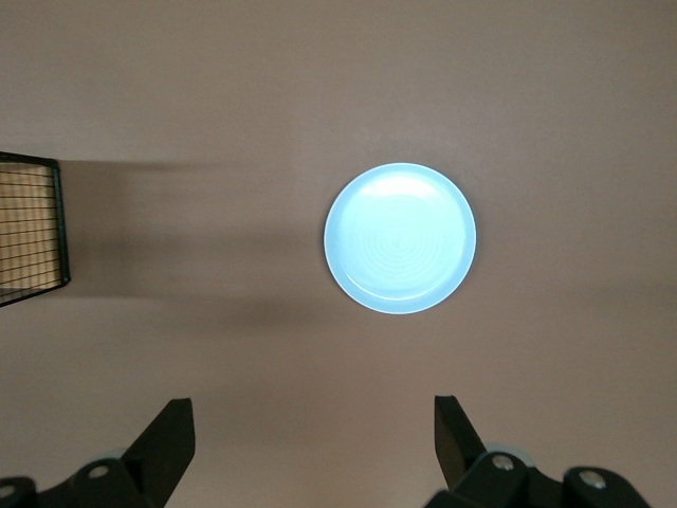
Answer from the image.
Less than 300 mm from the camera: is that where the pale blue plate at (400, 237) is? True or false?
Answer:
False.
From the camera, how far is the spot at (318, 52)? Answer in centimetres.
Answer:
48.1 cm.
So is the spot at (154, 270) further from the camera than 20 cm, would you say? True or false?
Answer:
True.
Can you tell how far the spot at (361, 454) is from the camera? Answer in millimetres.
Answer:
557 mm.
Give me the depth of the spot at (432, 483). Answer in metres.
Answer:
0.562 m.
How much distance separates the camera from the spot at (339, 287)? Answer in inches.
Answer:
20.6 in.
